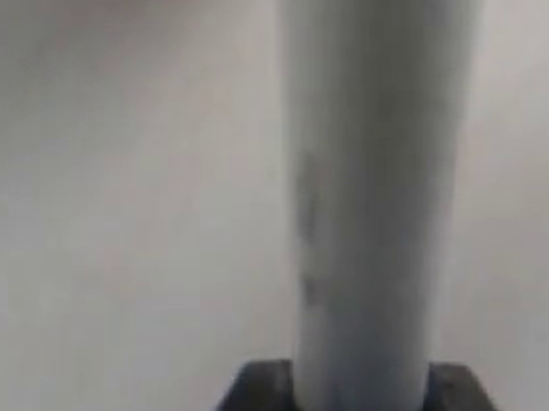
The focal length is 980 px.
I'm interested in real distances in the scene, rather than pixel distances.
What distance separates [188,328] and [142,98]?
0.233 feet

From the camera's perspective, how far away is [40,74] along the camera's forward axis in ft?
0.961

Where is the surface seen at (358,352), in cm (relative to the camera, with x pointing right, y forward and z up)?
(0.8, 9.8, -1.5)

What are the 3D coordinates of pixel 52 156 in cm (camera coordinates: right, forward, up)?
(-6.5, 29.5, 1.5)

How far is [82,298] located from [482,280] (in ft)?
0.407

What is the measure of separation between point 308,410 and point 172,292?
201 mm

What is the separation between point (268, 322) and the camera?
0.306 m

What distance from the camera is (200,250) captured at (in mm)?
302

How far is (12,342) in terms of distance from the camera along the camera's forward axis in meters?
0.299

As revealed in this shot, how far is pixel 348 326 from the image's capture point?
0.314 ft

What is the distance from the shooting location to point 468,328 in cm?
31.3

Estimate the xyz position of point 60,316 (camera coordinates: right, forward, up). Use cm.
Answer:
(-6.3, 30.0, -3.3)

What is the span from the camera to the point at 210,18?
29.7 cm

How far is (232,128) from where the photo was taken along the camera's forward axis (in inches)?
11.82

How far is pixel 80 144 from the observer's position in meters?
0.296

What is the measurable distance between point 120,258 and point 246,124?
55 mm

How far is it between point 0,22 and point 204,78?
0.060 metres

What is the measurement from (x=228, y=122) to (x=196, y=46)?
0.025 metres
